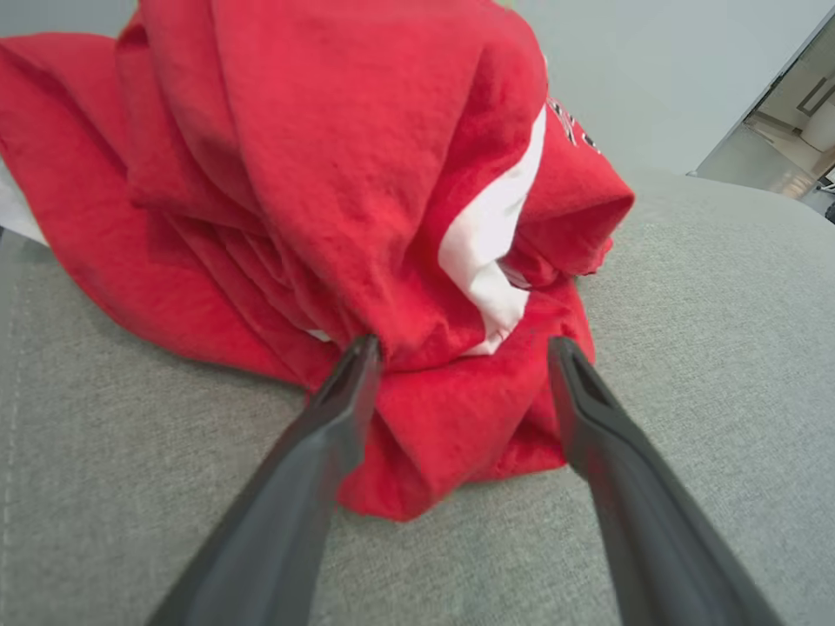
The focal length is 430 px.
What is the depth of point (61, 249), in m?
0.132
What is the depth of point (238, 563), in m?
0.056
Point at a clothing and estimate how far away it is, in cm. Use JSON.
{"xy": [299, 166], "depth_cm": 9.6}
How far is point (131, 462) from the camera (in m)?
0.136
